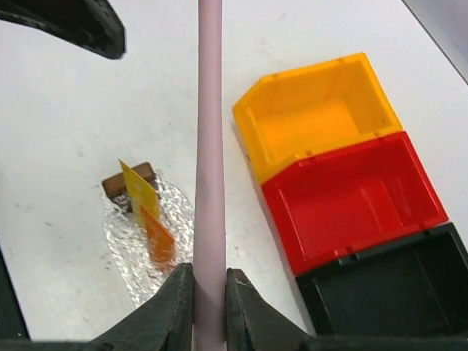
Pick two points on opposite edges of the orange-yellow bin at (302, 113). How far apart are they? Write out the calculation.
True size: about 18.3 cm
Opposite edges: (242, 138), (380, 85)
Size in pixels = sqrt((380 - 242)^2 + (138 - 85)^2) = 148 px
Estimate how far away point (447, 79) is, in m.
0.585
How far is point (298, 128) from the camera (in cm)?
55.5
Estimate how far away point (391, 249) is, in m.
0.425
